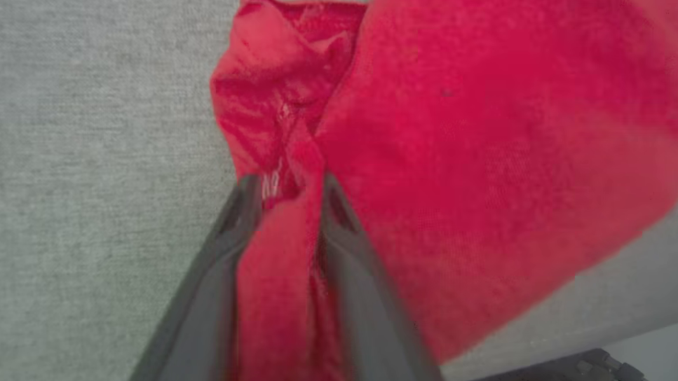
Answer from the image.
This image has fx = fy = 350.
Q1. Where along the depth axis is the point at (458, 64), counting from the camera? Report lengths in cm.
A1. 13.1 centimeters

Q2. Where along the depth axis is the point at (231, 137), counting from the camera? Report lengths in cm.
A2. 10.7 centimeters

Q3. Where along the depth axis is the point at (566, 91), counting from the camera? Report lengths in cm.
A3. 13.9 centimeters

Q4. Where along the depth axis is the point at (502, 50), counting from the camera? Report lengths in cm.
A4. 13.4 centimeters

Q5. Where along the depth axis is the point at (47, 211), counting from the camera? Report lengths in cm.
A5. 10.0 centimeters

